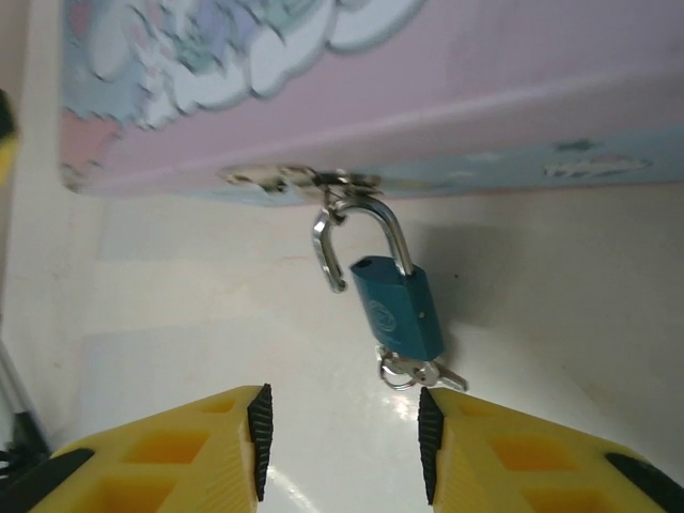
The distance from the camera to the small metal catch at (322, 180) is 0.085m.
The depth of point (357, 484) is 0.145m.
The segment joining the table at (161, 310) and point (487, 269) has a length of 0.191m.
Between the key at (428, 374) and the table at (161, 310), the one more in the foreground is the key.
